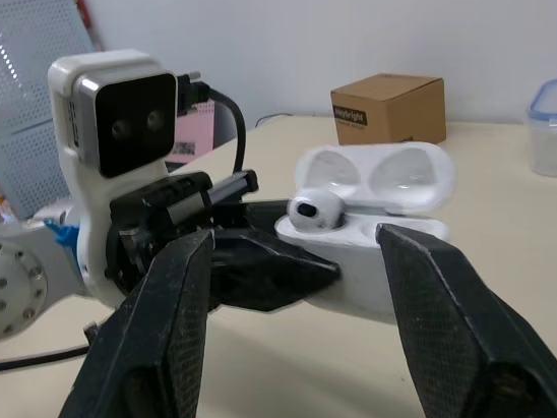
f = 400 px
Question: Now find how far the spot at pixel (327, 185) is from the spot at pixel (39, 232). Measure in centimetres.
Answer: Approx. 15.5 centimetres

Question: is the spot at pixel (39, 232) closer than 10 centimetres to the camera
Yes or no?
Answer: No

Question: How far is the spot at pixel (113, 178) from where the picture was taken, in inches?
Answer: Approx. 6.6 inches

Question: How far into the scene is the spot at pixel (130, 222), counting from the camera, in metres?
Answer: Approx. 0.164 metres

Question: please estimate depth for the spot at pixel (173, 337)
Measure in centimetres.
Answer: Approx. 6.2 centimetres

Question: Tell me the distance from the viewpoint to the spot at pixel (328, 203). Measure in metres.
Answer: Approx. 0.131 metres

